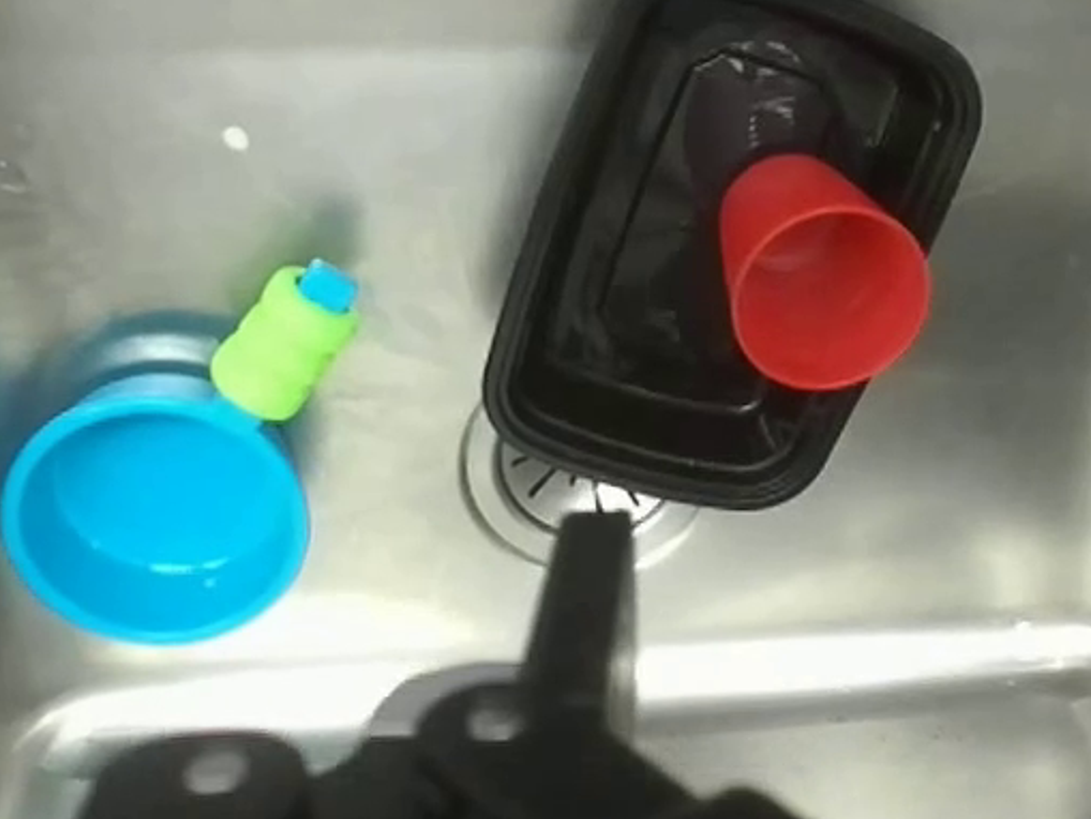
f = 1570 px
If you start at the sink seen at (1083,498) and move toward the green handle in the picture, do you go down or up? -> Up.
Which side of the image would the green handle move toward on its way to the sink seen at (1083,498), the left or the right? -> Right.
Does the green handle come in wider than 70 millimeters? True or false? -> False.
